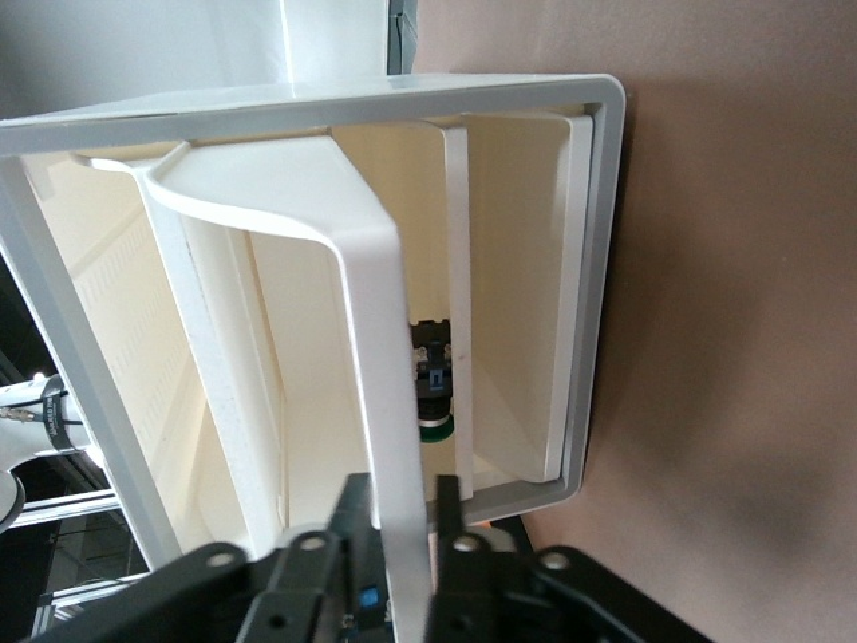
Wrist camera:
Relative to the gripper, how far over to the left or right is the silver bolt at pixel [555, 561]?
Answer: Roughly 1.4 in to the right.
